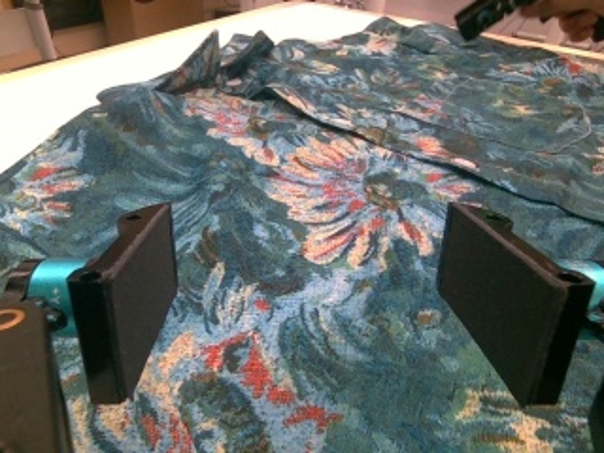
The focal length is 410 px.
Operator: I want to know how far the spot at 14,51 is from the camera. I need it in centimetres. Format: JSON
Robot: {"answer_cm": 136.8}
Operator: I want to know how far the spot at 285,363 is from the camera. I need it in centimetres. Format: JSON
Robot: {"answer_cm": 13.3}
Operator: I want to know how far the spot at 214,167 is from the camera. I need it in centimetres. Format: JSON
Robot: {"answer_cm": 22.0}
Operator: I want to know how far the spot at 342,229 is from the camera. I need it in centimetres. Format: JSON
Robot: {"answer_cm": 19.3}
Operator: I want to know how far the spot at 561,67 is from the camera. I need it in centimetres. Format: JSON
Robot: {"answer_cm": 37.0}
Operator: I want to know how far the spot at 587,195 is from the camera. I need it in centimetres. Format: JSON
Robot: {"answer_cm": 23.1}
